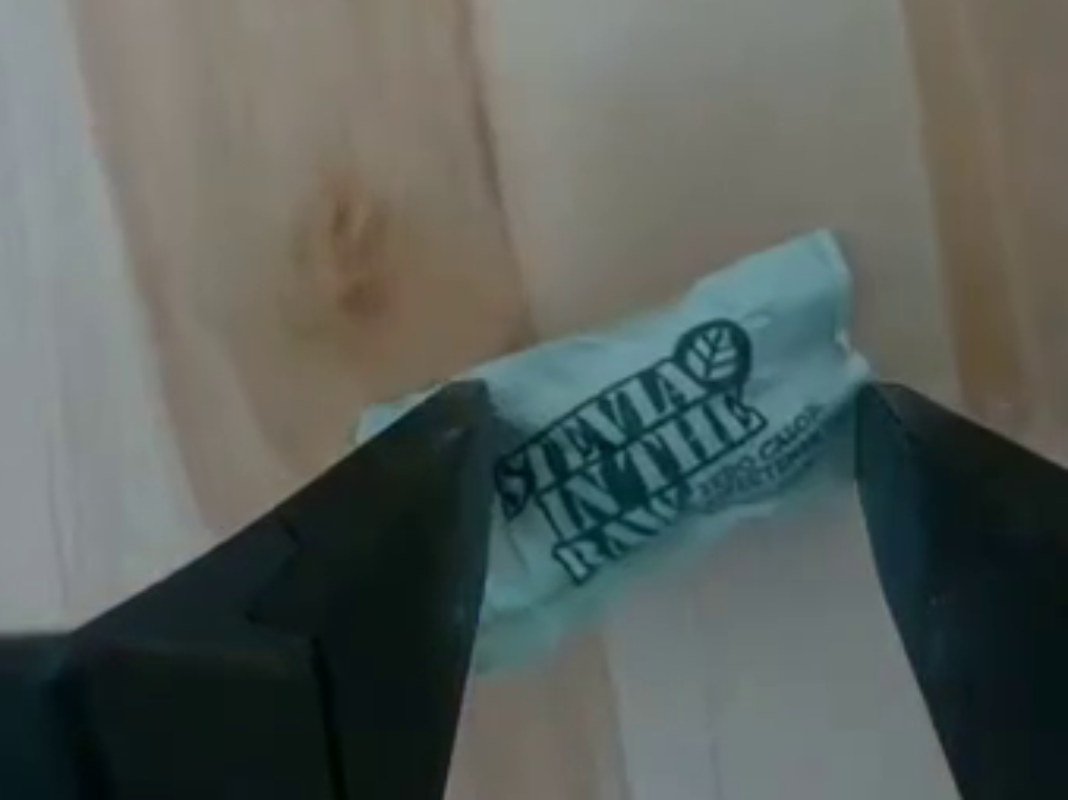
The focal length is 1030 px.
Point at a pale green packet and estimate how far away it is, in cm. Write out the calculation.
Position in the image: (678, 411)
Endpoints: (606, 332), (693, 545)
Apparent size = sqrt((693 - 606)^2 + (545 - 332)^2) = 230 px
True size: about 2.5 cm
Distance = focal length * true size / apparent size = 1030 * 2.5 / 230 = 11.2 cm
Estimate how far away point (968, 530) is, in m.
0.08
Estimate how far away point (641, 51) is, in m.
0.11
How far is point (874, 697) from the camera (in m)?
0.11
